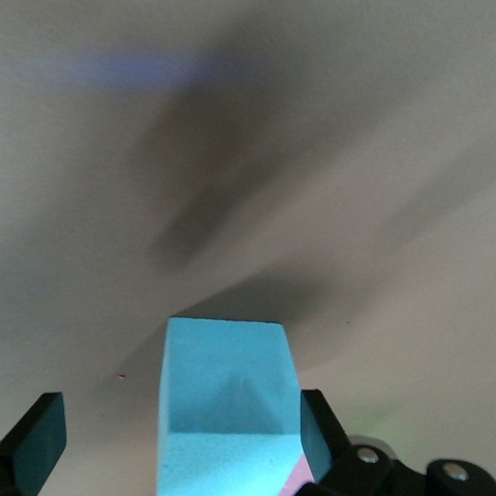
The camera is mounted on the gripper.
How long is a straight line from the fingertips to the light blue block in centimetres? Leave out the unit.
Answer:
2.0
